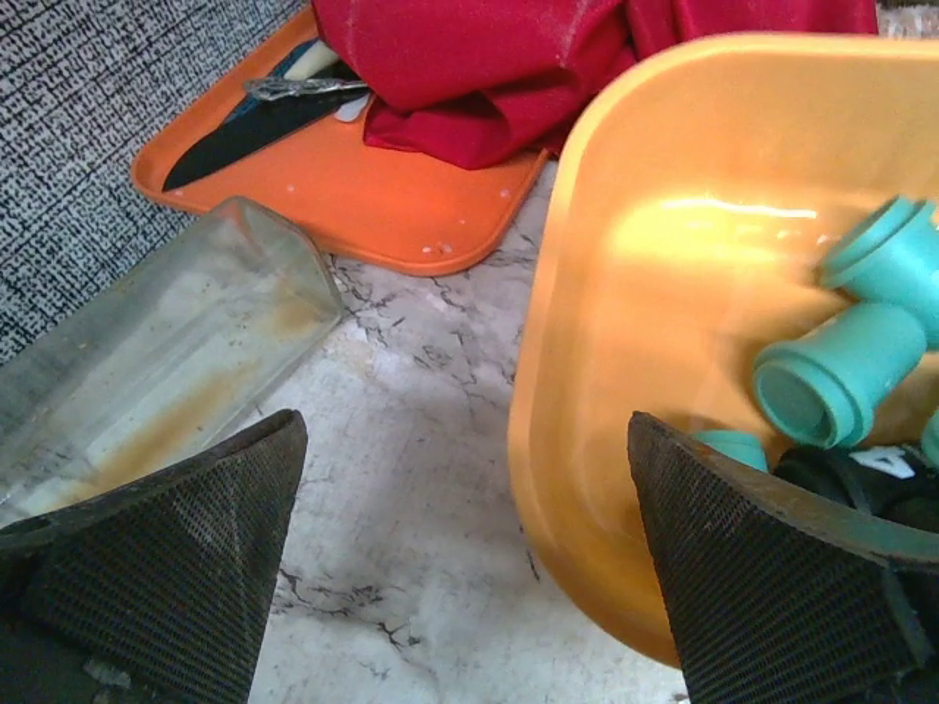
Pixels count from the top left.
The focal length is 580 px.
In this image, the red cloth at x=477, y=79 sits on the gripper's right.
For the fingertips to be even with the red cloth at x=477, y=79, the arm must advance 173 mm.
